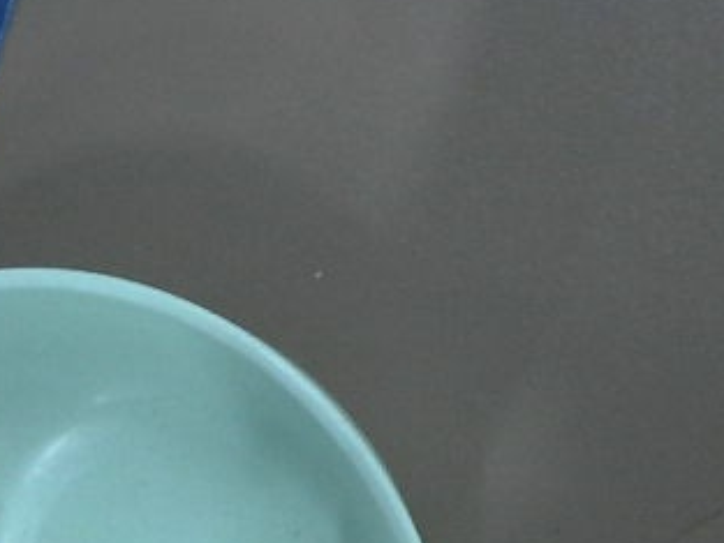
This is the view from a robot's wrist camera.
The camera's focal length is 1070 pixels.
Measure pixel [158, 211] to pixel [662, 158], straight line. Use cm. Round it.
roughly 10 centimeters
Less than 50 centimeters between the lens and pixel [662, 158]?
Yes.
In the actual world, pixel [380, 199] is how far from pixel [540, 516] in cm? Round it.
About 7 centimeters, straight-line.
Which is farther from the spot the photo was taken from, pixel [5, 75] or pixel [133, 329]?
It's pixel [5, 75].
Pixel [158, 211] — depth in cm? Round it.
Maybe 23 centimeters.
